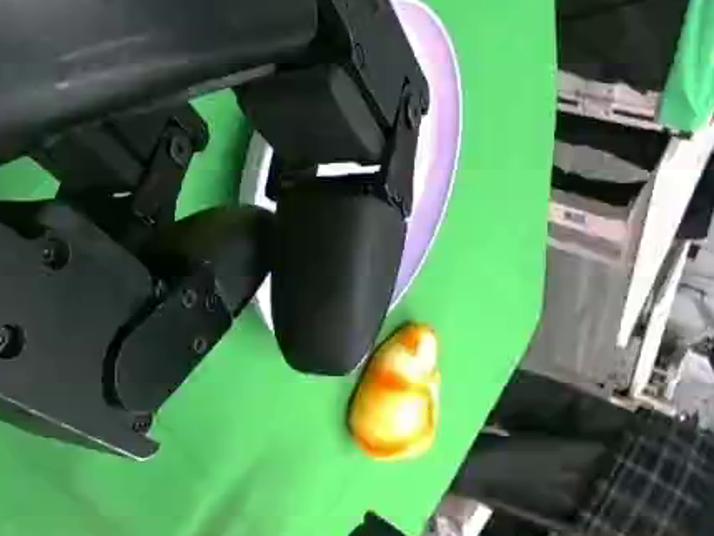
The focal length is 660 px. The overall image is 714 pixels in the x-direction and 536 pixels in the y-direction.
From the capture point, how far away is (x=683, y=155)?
4.106 feet

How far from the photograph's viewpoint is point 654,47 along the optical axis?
1006 millimetres

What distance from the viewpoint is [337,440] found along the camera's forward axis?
18.66 inches

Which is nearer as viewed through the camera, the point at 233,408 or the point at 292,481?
the point at 233,408

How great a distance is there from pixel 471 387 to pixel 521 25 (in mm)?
382

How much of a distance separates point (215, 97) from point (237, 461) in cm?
20.7

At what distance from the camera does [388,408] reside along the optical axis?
0.469 m

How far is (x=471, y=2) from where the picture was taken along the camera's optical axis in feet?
1.430

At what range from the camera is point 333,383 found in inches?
17.41

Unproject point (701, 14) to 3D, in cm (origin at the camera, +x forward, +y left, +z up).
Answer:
(94.1, -49.9, 36.9)

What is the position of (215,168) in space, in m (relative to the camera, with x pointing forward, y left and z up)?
(0.281, 0.061, 0.043)

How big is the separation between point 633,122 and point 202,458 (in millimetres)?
1026

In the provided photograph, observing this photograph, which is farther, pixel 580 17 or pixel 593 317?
pixel 593 317

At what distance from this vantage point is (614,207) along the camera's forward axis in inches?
57.82

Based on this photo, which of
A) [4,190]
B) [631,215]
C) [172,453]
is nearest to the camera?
[4,190]

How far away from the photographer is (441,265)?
0.540 meters

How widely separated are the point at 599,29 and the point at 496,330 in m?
0.582

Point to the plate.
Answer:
(430,142)
